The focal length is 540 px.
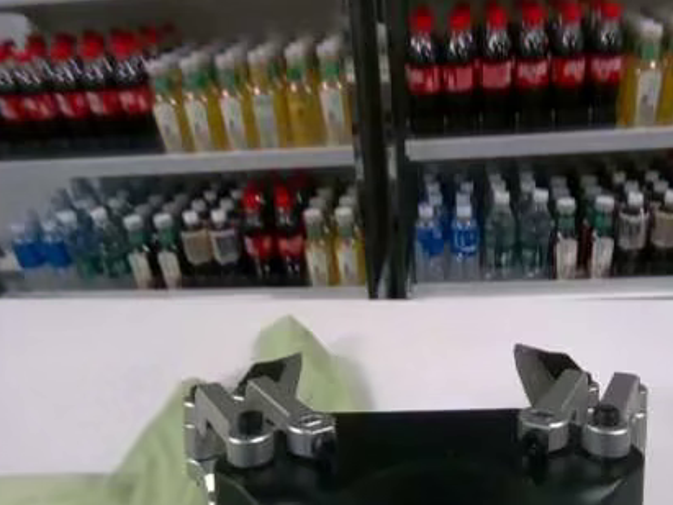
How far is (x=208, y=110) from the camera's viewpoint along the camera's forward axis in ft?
3.900

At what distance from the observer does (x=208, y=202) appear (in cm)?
137.4

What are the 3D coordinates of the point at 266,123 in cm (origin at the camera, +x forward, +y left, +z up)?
(117.5, 14.6, 27.3)

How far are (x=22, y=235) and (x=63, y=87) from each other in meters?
0.398

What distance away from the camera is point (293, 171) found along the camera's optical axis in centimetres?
139.2

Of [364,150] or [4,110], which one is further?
[4,110]

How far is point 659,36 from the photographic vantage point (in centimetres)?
95.4

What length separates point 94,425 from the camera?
0.366 m

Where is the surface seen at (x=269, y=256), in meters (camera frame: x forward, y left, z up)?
(1.295, 0.152, -0.009)

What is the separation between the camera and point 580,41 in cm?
99.3

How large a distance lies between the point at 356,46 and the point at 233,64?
1.030ft

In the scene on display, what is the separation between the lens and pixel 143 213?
1367 millimetres

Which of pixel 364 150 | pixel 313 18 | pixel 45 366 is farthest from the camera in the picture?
pixel 313 18

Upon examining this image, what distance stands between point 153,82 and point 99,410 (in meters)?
0.963

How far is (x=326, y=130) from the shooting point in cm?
115.9

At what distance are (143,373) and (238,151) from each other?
2.812ft

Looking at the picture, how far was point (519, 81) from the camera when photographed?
1.040 meters

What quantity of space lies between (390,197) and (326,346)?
29.01 inches

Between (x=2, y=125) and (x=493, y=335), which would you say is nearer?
(x=493, y=335)

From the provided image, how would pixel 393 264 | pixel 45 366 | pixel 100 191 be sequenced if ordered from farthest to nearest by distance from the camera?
pixel 100 191 → pixel 393 264 → pixel 45 366

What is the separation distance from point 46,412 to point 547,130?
3.238 feet

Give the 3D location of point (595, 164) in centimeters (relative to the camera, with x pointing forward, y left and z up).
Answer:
(126.9, -63.7, 21.5)

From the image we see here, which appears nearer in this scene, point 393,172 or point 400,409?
point 400,409
